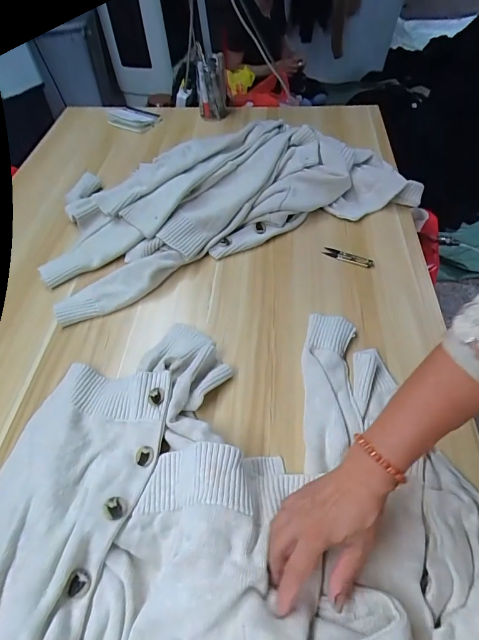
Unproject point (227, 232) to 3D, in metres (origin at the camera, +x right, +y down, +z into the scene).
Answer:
(-0.024, -0.180, 0.752)

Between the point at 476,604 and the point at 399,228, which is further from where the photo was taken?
the point at 399,228

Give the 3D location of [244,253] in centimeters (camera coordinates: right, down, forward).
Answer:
(1.1, -13.6, 75.5)

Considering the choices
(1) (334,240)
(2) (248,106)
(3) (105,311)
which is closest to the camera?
(3) (105,311)

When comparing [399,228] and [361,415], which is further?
[399,228]

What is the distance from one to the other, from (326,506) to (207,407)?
246 mm

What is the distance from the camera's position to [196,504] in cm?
41.7

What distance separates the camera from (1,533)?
17.21 inches

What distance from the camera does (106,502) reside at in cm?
44.8

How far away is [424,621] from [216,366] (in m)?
0.391

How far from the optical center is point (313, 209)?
797mm

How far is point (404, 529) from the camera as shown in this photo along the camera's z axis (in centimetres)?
40.8

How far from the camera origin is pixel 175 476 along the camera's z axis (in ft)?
1.545

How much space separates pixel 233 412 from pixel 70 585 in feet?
0.929

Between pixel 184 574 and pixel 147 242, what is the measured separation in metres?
0.557

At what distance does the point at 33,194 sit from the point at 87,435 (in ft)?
3.350

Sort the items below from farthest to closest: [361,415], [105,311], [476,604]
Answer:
[105,311] → [361,415] → [476,604]

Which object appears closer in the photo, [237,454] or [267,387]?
[237,454]

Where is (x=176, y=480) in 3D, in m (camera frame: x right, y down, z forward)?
(-0.080, 0.205, 0.467)

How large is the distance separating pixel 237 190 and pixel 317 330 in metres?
0.392

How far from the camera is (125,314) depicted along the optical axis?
67.3 cm

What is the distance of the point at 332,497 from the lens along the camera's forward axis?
36.2 centimetres

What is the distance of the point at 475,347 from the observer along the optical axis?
334mm
